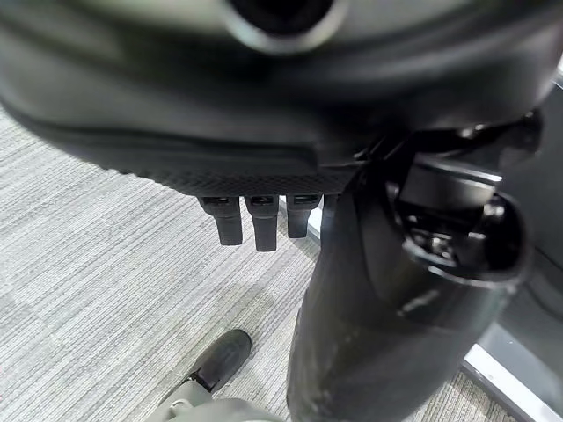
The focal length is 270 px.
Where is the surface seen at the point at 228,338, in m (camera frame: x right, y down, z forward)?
(-0.133, 0.237, 0.542)

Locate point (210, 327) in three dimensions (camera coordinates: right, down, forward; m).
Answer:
(-0.175, 0.223, 0.561)

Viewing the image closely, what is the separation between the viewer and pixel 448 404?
0.58m

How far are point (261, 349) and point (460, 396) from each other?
455 mm

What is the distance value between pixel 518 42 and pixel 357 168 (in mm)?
37

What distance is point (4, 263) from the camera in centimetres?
52.6

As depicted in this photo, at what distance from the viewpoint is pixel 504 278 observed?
50 millimetres

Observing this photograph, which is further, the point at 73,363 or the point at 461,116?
the point at 73,363

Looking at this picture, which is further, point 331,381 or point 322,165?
point 331,381

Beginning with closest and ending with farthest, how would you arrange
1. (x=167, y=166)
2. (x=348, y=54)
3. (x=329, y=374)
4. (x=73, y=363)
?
(x=348, y=54) → (x=167, y=166) → (x=329, y=374) → (x=73, y=363)

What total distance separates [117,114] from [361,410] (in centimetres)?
10.8

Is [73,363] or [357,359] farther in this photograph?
[73,363]

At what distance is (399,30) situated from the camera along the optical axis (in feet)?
0.14

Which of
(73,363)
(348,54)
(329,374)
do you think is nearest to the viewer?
(348,54)

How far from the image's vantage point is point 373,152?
2.50 inches

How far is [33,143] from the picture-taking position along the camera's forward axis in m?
0.62

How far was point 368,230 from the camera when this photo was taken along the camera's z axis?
0.204 ft

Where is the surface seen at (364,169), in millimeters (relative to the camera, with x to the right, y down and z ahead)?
(18, -14, 69)

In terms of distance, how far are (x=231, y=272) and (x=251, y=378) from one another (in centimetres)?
21.9

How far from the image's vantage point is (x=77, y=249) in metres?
0.56

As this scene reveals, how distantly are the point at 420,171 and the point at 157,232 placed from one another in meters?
0.64

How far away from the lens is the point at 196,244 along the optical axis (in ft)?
2.01

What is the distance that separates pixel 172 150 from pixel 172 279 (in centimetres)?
58.5
